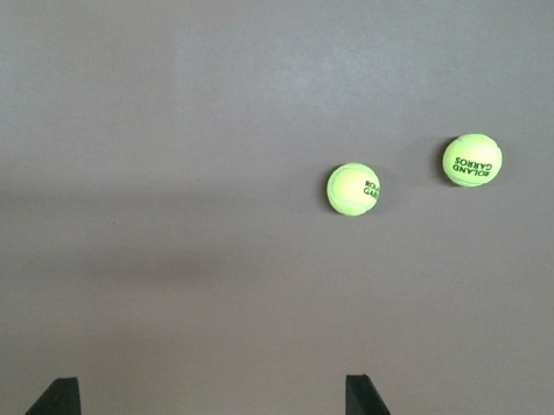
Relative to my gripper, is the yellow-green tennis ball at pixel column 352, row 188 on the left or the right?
right
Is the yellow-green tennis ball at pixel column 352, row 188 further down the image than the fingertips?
no
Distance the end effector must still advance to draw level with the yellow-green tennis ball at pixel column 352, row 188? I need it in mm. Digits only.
411
